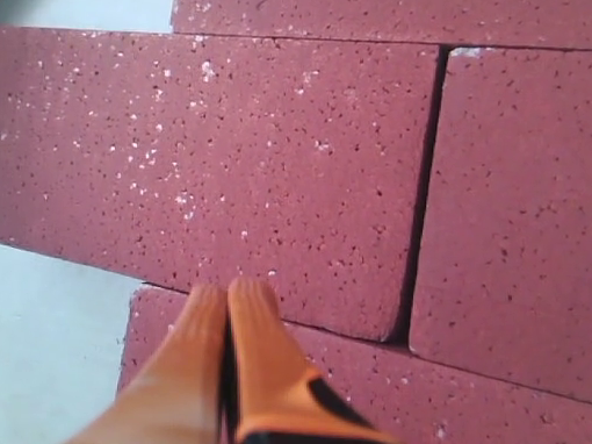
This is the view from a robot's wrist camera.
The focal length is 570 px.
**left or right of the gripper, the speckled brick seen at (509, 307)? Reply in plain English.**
With the gripper as reference, the speckled brick seen at (509, 307) sits to the right.

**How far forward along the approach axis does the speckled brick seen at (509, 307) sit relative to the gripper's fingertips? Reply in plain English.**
The remaining forward travel before the fingers are even with the speckled brick seen at (509, 307) is 0.073 m.

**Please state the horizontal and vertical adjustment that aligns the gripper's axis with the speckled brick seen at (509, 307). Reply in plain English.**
Aligning the claw with the speckled brick seen at (509, 307) in the tool frame takes 0.100 m to the right and 0.044 m down.

